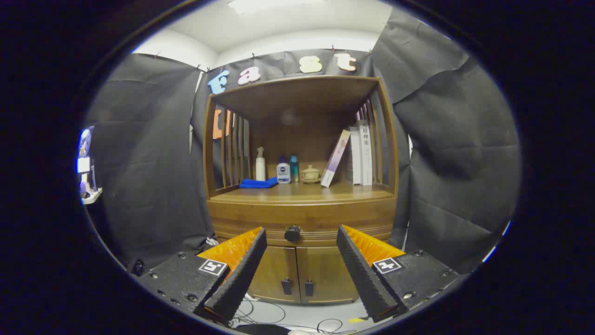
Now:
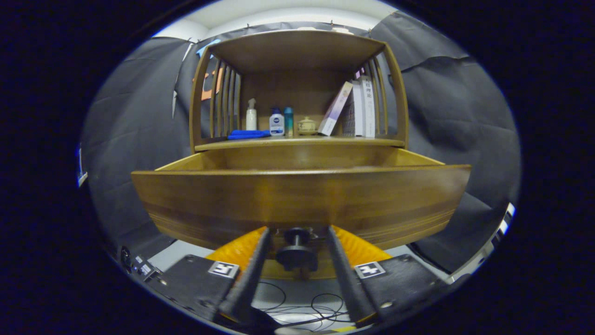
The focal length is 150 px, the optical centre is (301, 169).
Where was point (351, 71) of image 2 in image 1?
[351, 112]
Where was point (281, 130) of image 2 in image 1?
[288, 178]
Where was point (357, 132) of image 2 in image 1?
[355, 181]
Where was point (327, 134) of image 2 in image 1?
[326, 186]
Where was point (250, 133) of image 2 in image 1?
[259, 183]
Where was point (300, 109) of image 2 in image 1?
[305, 156]
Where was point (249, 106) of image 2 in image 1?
[258, 153]
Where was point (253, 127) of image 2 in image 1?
[262, 176]
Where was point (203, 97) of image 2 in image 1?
[215, 136]
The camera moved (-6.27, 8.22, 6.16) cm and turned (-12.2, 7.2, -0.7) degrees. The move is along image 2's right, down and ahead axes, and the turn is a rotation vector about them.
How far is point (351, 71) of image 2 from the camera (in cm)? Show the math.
Same point in image 1: (351, 112)
Lens distortion: too large to triangulate
Depth ~ 51.6 cm
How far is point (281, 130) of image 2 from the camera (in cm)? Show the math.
Same point in image 1: (288, 178)
Lens distortion: too large to triangulate
Depth ~ 59.0 cm
